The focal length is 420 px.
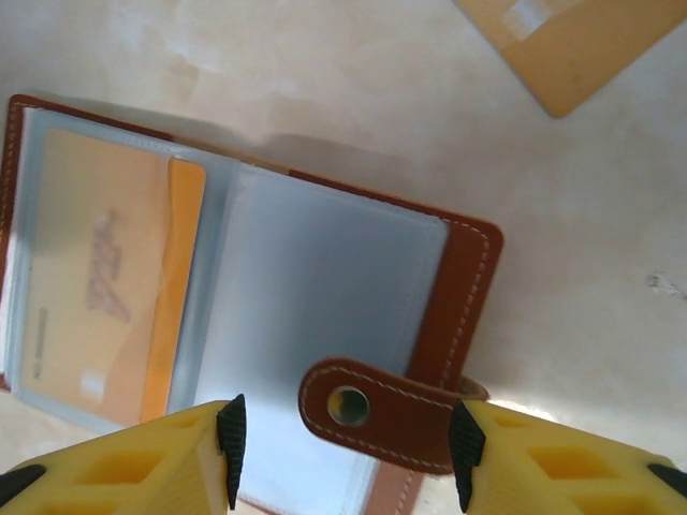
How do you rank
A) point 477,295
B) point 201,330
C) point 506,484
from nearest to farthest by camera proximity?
1. point 506,484
2. point 477,295
3. point 201,330

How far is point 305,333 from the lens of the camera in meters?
0.11

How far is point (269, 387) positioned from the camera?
12.0cm

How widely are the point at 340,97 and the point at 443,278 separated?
0.194 feet

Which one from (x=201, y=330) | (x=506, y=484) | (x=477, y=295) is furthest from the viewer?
(x=201, y=330)

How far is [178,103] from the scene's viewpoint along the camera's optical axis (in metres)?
0.13

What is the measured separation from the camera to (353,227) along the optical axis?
106 millimetres

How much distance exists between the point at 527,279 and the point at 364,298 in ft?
0.15

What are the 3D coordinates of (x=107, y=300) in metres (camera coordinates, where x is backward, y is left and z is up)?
(-0.128, 0.072, -0.012)

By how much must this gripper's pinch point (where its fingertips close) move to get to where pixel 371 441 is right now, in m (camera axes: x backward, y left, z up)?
(-0.003, -0.006, -0.006)

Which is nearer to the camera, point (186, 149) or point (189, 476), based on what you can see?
point (189, 476)

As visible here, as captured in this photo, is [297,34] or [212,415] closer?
[212,415]

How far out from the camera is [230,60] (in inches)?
4.88

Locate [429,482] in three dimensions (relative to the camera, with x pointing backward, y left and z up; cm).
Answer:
(-13.1, -2.7, -6.9)

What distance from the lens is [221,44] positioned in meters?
0.12

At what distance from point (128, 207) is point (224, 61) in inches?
2.03

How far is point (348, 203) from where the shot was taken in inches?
4.12

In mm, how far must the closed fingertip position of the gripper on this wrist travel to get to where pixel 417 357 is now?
25

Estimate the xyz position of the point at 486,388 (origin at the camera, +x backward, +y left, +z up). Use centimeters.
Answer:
(-12.4, -4.2, -3.7)

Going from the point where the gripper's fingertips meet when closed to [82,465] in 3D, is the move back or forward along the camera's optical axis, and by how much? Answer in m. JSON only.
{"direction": "back", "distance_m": 0.029}

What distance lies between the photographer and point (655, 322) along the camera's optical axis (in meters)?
0.11

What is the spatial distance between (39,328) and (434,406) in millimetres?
127

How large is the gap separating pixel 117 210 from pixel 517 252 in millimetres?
115

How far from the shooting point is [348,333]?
0.362ft

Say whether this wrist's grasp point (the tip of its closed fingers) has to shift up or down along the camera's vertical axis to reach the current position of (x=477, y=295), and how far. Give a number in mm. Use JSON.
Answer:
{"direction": "up", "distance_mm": 27}

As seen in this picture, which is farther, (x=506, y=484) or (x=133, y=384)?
(x=133, y=384)

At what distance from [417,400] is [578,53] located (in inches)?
3.74
